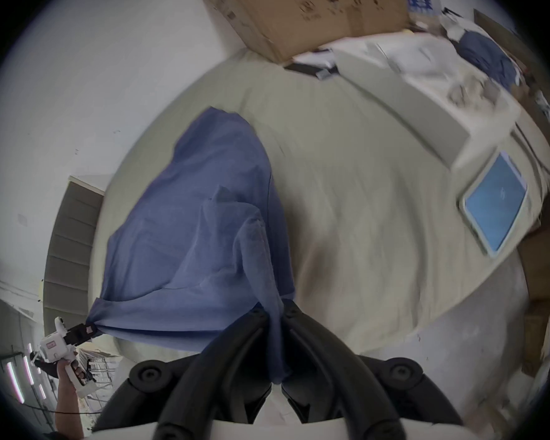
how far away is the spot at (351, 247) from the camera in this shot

16.0cm.

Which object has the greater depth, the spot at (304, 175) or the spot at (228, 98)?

The spot at (228, 98).

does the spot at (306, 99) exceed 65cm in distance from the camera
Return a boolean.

False

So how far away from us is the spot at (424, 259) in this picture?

12.4cm.

